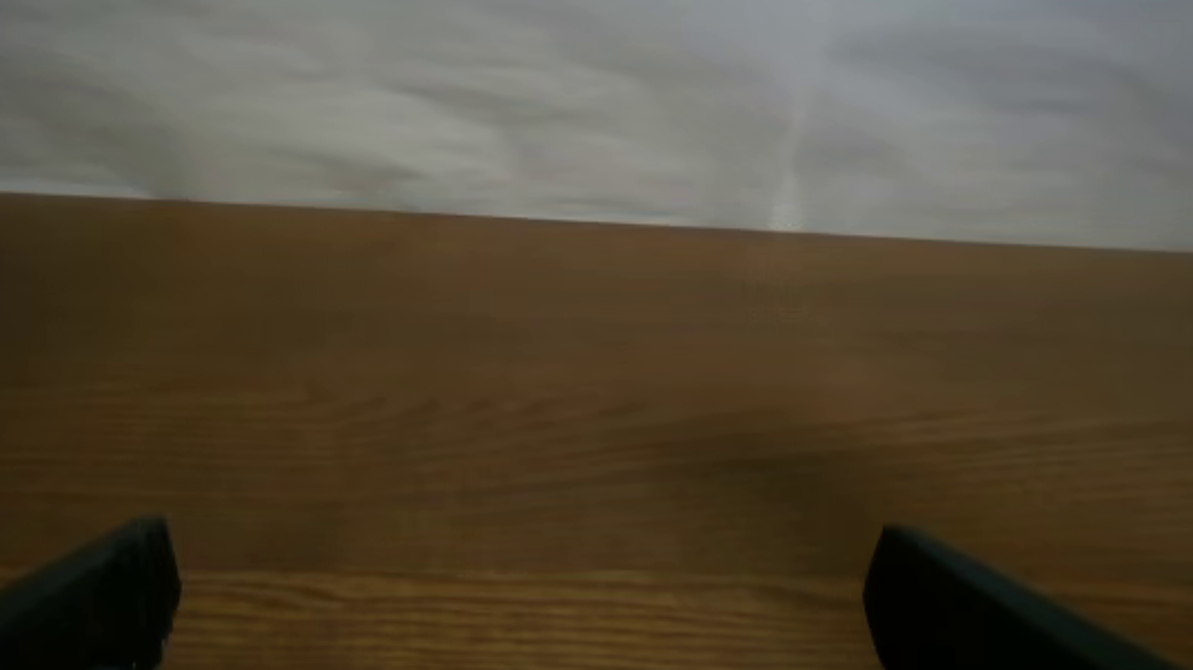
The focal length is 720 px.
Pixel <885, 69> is 14.9 cm above the table.
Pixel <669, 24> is 17.3 cm above the table.
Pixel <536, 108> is 10.0 cm above the table.
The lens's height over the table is 25.7 cm.
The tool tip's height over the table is 17.8 cm.
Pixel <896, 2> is 20.1 cm above the table.
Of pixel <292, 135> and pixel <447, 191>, pixel <447, 191> is lower.
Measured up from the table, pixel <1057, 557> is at 0.0 cm.
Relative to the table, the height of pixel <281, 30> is 15.1 cm.
